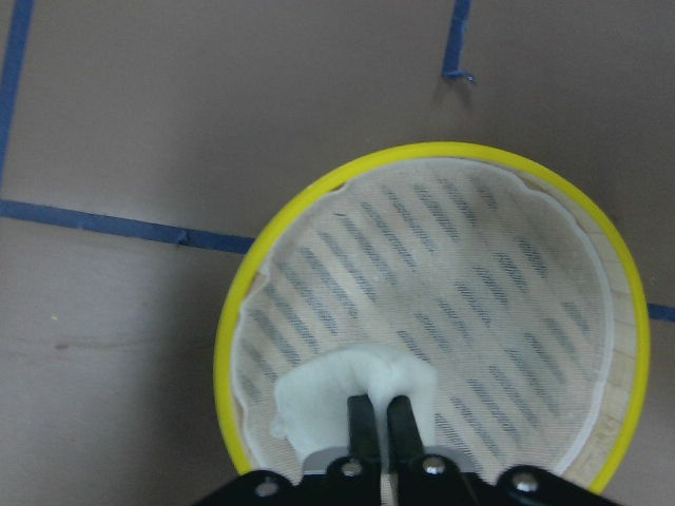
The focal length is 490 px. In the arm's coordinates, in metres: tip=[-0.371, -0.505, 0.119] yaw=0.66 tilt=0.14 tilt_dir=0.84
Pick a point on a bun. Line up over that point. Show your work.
Bun: at (315, 405)
Where the gripper would land: (341, 354)
Offset right in the picture ≈ -0.019 m
Offset up in the picture ≈ 0.003 m
Picture right, in the arm's axes = (cos(yaw), sin(yaw)) = (cos(0.66), sin(0.66)) = (0.790, 0.613)
Picture up, in the arm's axes = (-sin(yaw), cos(yaw)) = (-0.613, 0.790)
Move = offset right × picture right + offset up × picture up = -0.019 × (0.790, 0.613) + 0.003 × (-0.613, 0.790) = (-0.017, -0.009) m
Goal = tip + move = (-0.371, -0.505) + (-0.017, -0.009) = (-0.388, -0.514) m
Distance to move = √((-0.017)² + (-0.009)²) = 0.019 m
Lined up to begin with (within 0.02 m)? 0.019 < 0.02, so yes
